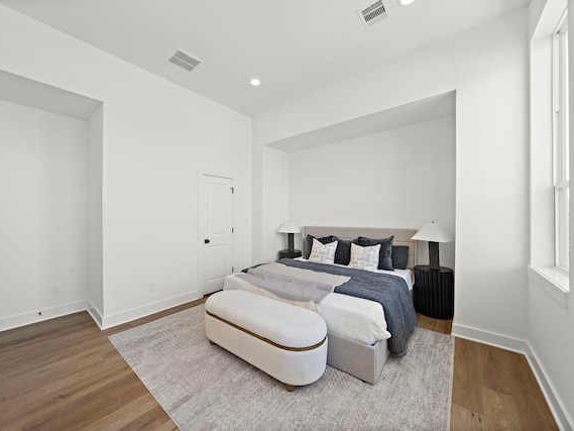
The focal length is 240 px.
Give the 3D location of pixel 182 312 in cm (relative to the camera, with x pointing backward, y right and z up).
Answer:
(-317, -140, -129)

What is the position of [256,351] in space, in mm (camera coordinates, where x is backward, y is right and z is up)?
(-1881, -240, -1076)

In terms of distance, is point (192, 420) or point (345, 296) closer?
point (192, 420)

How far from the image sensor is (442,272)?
2841mm

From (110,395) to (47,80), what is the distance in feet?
9.82

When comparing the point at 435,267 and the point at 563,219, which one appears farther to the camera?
the point at 435,267

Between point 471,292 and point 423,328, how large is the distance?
0.65 metres

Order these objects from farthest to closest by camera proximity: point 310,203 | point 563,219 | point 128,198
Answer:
1. point 310,203
2. point 128,198
3. point 563,219

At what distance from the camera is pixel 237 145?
4.33 metres

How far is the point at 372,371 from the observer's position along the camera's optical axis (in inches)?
71.2

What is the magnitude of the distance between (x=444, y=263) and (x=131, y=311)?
163 inches

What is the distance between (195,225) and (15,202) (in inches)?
80.2

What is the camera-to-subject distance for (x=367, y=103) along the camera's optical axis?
123 inches

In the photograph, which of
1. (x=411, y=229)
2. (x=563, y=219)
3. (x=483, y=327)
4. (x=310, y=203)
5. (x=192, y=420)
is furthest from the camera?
(x=310, y=203)

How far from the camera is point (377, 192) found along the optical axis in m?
3.89

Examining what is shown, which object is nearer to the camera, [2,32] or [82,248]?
[2,32]

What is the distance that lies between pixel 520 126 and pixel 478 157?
0.39m

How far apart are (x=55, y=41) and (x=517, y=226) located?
16.1 ft

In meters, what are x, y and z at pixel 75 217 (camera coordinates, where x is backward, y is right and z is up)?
(-3.25, -2.91, -0.03)

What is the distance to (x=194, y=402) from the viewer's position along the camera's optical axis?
167 centimetres

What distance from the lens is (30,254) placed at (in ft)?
9.62

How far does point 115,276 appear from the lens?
2.85 meters

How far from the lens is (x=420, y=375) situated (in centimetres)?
192
